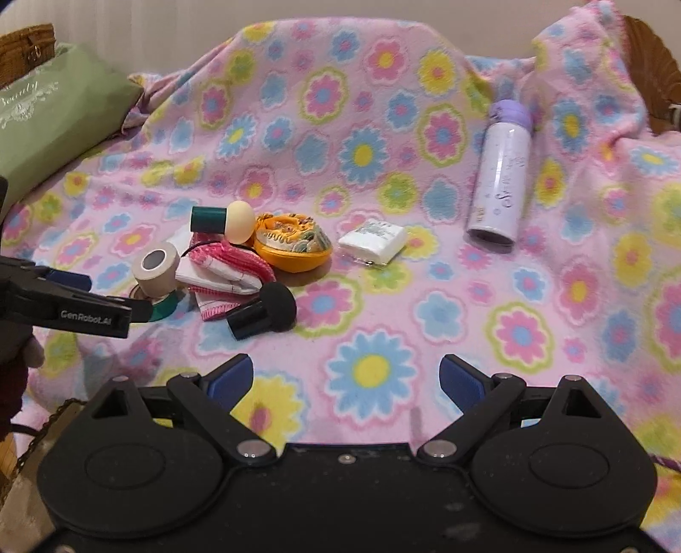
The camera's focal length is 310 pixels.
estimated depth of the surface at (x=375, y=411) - 0.197 m
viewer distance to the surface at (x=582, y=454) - 0.045 m
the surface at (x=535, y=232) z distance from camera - 0.329 m
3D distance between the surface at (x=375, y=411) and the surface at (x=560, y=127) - 0.375 m
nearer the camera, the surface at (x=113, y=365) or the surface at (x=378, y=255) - the surface at (x=113, y=365)
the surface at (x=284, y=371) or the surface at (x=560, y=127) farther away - the surface at (x=560, y=127)
